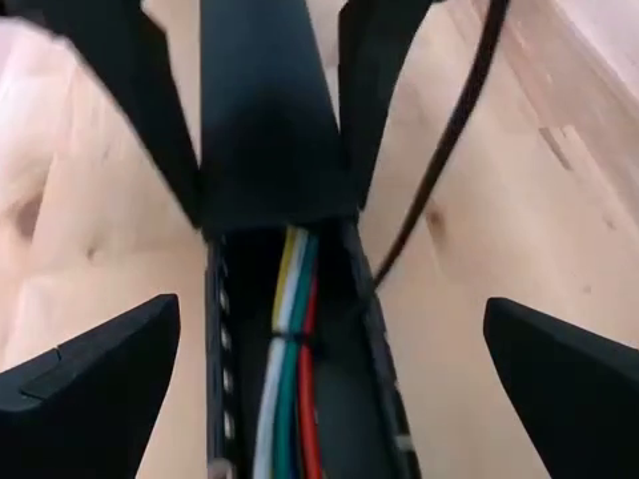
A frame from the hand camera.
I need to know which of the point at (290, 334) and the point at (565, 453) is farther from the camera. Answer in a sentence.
Of the point at (290, 334) and the point at (565, 453), the more distant from the viewpoint is the point at (290, 334).

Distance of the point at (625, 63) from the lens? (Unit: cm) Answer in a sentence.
From where the picture was taken, the point at (625, 63) is about 24.6 cm away.

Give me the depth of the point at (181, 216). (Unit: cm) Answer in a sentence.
In this image, the depth of the point at (181, 216) is roughly 19.7 cm.

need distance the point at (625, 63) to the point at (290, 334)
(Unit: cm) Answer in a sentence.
The actual distance between the point at (625, 63) and the point at (290, 334) is close to 24.5 cm.

